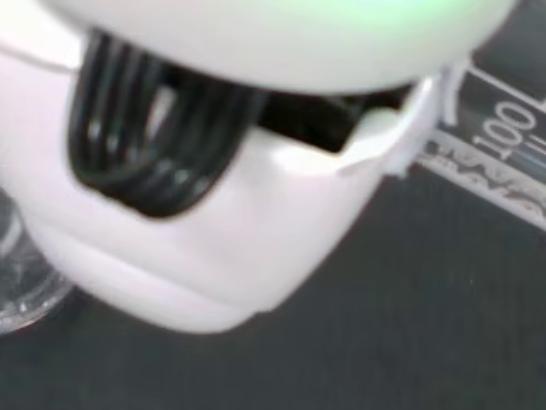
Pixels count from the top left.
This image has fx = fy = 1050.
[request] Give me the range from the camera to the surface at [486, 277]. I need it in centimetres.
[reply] ~28.6 cm
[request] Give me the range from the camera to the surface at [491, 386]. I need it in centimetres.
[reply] ~27.0 cm
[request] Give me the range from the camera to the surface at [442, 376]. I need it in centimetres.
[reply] ~26.7 cm
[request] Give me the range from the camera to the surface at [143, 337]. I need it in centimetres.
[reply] ~24.6 cm
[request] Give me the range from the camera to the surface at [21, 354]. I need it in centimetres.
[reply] ~23.5 cm
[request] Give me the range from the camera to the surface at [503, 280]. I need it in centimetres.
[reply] ~28.7 cm
